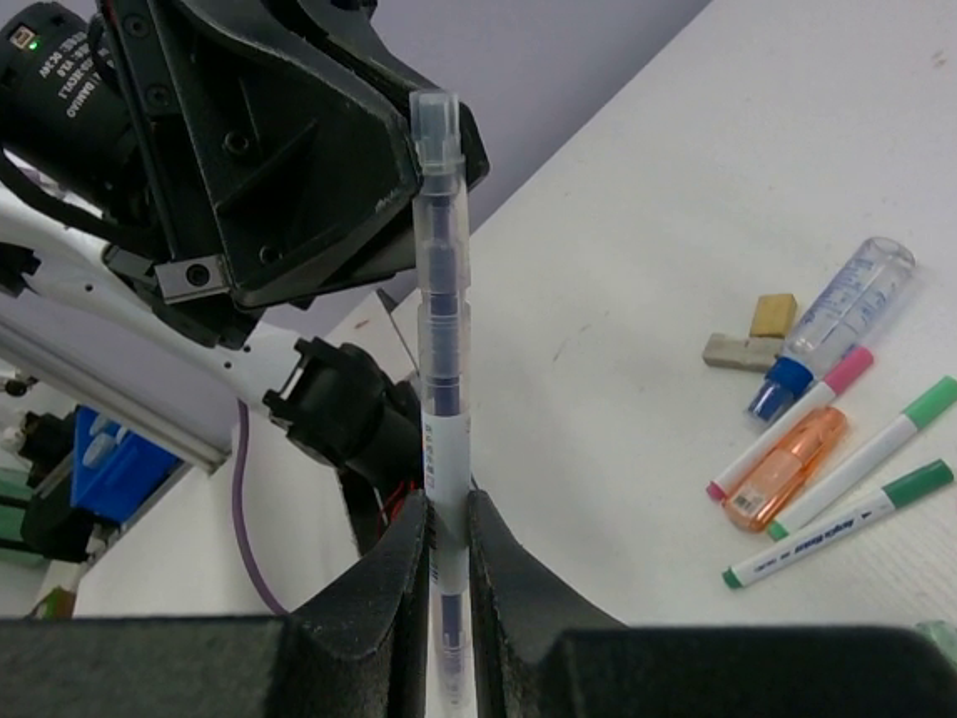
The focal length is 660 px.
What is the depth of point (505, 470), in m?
0.523
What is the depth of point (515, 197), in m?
0.734
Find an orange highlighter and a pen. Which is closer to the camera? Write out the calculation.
Orange highlighter: at (765, 491), depth ≈ 36.7 cm
Pen: at (932, 476), depth ≈ 32.2 cm
Depths: 32.2 < 36.7
Closer to the camera: pen
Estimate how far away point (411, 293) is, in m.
0.804
